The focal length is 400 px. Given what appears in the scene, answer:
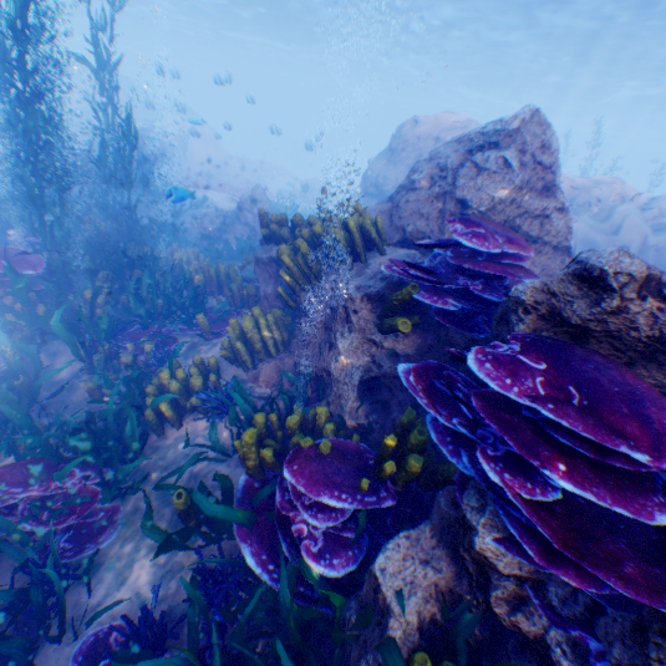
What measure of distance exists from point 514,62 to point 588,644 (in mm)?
42611

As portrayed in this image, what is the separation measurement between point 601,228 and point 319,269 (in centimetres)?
876

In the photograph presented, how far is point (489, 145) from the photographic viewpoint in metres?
5.65

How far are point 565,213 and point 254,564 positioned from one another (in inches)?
225

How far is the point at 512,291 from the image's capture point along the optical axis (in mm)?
2745

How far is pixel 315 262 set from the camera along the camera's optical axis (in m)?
5.29

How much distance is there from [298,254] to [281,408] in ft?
6.77

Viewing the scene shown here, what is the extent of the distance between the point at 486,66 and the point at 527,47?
7.80m

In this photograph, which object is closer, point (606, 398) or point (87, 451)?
point (606, 398)

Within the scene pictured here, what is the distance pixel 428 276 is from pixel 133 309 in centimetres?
530

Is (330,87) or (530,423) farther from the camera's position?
(330,87)

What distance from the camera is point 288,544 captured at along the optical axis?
10.7ft

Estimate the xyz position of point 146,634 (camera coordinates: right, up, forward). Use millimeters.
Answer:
(-1450, -2330, 3067)

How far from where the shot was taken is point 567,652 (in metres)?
2.16

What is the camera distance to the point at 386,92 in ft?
202

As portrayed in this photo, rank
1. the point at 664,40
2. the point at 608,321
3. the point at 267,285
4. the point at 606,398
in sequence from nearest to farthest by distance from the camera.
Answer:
the point at 606,398 → the point at 608,321 → the point at 267,285 → the point at 664,40

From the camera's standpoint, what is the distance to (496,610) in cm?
241

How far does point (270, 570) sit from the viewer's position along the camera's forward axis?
326cm

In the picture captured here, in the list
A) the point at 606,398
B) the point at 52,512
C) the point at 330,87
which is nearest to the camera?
the point at 606,398

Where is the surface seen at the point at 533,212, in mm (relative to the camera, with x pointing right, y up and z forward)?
(2704, 1639, 5463)

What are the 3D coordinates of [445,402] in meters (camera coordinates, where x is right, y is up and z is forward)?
(0.77, -0.48, 2.80)

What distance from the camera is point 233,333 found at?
5844 mm
